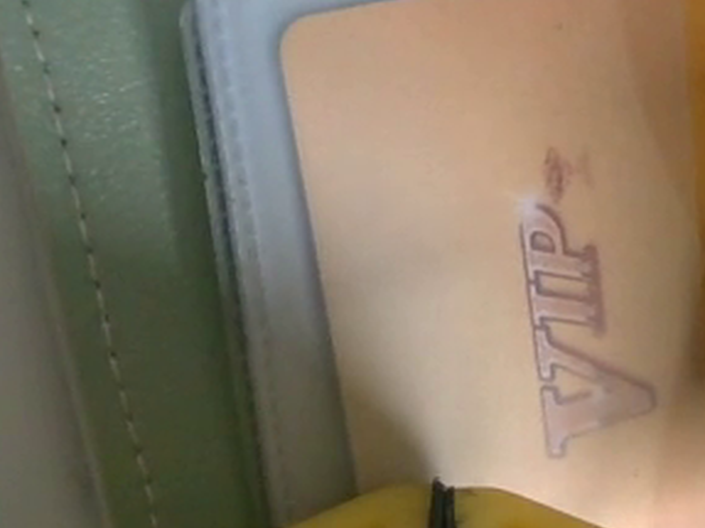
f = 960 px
Prompt: distance the card holder at 97,229 and the spot at pixel 647,121
Report lengths in m. Roughly is fine. Reply in plain English.
Response: Somewhere around 0.06 meters.

Prompt: Straight-line distance, the spot at pixel 541,374 to the spot at pixel 369,399 in m? Roughly is fine. Reply in plain English.
Response: Roughly 0.02 meters in a straight line.

Prompt: Please report the distance between the lens and the spot at pixel 477,111. Report lengths in m. Roughly is fine. Reply in plain English.
Response: 0.09 meters.

Prompt: The spot at pixel 124,65 vs the spot at pixel 642,413: is the first one farther from the camera?
Response: No

Prompt: Depth estimate for the card holder at 97,229, please. Report lengths in m. Roughly is fine. Reply in plain English.
Response: That's 0.08 meters.

Prompt: how far the spot at pixel 642,413 from the spot at pixel 124,65
Report lengths in m. Roughly is fine. Reply in plain English.
Response: They're about 0.07 meters apart.

Prompt: Report the depth value at the spot at pixel 369,399. Report lengths in m. Roughly is fine. Reply in plain English.
Response: Roughly 0.09 meters.

